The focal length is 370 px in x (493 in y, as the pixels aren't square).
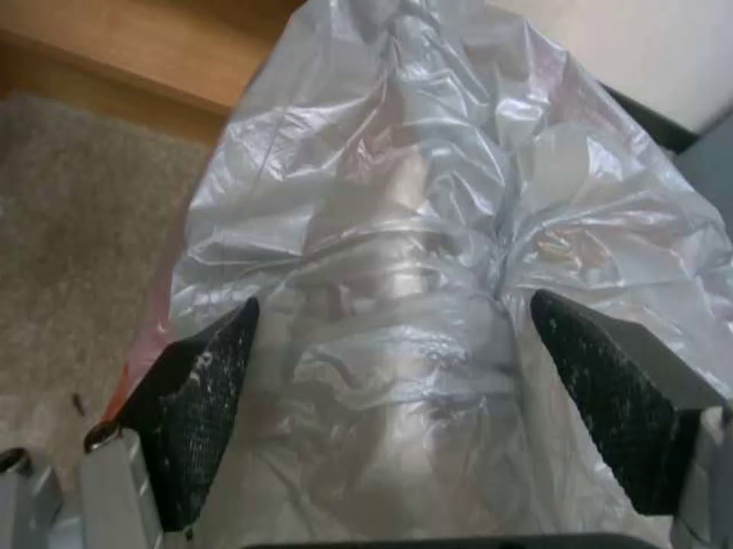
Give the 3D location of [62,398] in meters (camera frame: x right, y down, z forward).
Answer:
(-0.252, 0.073, 0.305)

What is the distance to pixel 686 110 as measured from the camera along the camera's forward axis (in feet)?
2.143

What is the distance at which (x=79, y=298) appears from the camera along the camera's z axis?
0.330 metres

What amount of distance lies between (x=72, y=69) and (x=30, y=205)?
0.339 feet

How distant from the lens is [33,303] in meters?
0.316

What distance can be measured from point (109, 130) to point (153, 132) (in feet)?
0.132

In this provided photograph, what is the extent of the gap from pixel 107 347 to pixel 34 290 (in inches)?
2.73

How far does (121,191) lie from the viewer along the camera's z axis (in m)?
0.373

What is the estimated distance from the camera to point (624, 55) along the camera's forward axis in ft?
1.962

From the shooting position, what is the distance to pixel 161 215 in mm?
383

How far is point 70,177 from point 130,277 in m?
0.097

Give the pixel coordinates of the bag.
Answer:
[427, 229]

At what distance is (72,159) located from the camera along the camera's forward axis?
1.188 feet

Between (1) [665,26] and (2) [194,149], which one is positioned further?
(1) [665,26]

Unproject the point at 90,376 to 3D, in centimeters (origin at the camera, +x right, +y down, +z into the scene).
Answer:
(-23.7, 6.2, 31.6)

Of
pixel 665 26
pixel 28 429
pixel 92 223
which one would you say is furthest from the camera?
pixel 665 26

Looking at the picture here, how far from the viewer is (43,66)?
1.128ft

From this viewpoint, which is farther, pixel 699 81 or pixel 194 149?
pixel 699 81
